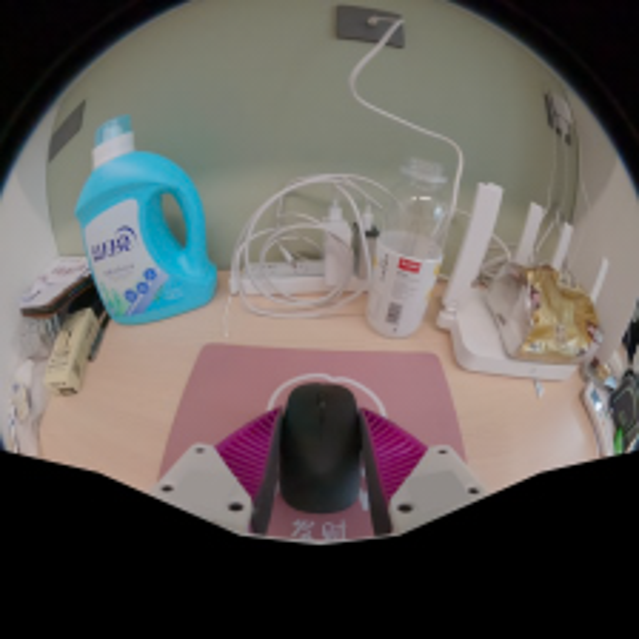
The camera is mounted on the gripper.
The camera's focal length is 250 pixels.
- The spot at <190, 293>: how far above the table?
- ~2.6 cm
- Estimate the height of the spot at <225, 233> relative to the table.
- ~6.1 cm
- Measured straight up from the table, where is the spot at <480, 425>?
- ~0.0 cm
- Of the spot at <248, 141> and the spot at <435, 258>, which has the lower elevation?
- the spot at <435, 258>
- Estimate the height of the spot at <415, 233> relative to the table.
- ~12.2 cm
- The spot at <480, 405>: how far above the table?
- ~0.0 cm
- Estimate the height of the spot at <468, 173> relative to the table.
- ~17.9 cm
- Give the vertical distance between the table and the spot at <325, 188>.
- ~12.5 cm
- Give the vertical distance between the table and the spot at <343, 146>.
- ~18.4 cm
